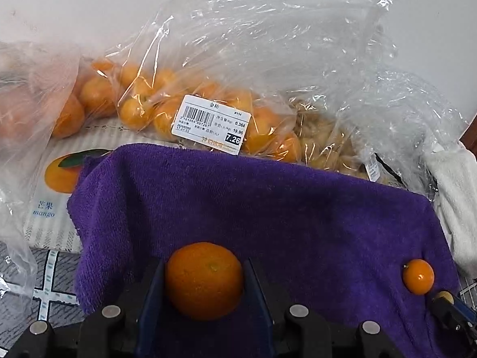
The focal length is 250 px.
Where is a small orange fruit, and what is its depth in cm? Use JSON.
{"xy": [204, 277], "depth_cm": 10.6}
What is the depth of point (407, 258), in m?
0.185
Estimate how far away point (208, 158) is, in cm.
14.9
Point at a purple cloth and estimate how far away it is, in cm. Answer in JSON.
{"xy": [337, 238], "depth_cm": 17.9}
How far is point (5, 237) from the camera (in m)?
0.116
